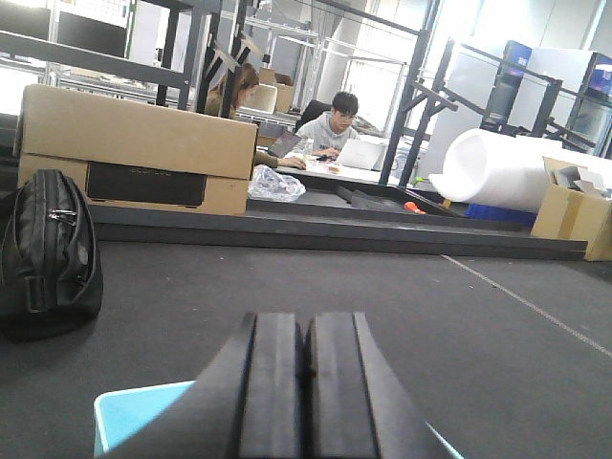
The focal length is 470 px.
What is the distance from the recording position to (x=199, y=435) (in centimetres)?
7.3

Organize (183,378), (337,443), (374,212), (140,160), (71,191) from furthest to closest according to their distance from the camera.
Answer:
(374,212) > (140,160) > (71,191) > (183,378) > (337,443)

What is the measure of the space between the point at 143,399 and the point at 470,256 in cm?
130.9

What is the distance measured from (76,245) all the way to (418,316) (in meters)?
0.681

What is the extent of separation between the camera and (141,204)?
1038 mm

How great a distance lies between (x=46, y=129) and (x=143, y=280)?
1.149ft

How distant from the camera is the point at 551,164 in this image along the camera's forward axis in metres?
2.030

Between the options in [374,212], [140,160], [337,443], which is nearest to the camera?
[337,443]

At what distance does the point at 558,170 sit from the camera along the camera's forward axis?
2.054 meters

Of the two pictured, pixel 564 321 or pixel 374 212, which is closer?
pixel 564 321

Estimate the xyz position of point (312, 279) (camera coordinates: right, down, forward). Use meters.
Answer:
(0.042, 0.160, 1.065)

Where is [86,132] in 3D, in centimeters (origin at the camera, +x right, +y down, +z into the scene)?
(-41.2, -15.2, 94.9)

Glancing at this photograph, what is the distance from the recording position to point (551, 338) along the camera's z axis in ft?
3.448

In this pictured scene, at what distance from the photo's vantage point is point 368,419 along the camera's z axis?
0.078 m

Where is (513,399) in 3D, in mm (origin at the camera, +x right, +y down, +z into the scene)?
(357, 309, 773)

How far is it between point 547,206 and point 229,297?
1.642m

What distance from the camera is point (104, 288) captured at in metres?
0.819

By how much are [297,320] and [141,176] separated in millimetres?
462

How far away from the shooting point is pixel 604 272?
5.569 ft

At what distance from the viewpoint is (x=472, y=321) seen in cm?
104.0

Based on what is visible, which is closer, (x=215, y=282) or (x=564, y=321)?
(x=215, y=282)

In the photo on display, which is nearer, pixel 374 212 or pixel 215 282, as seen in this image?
pixel 215 282

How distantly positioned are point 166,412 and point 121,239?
102.5 cm
